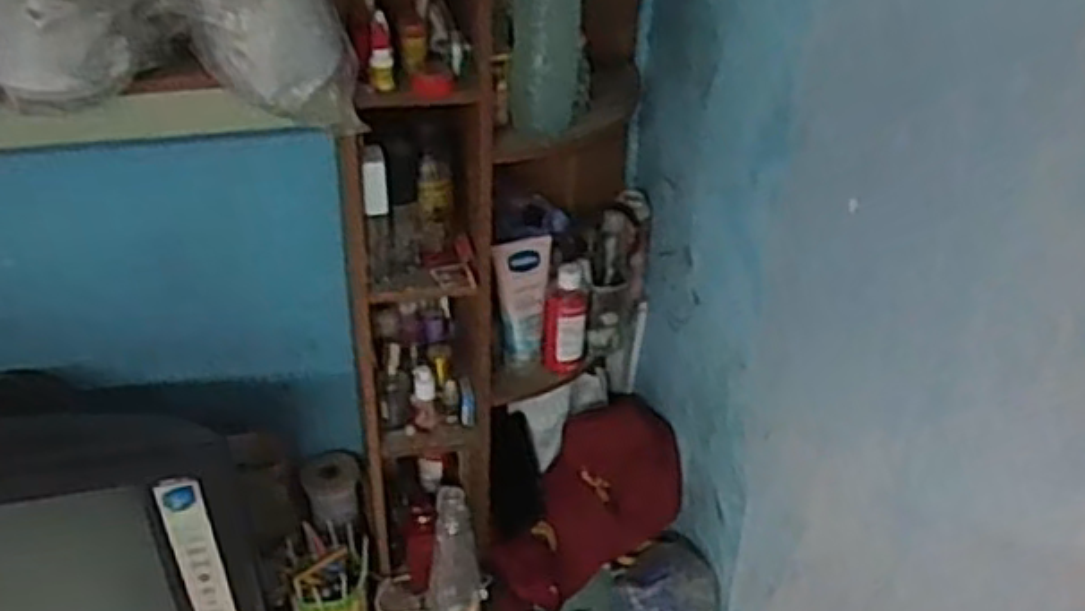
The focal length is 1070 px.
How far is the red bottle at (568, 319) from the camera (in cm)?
133.8
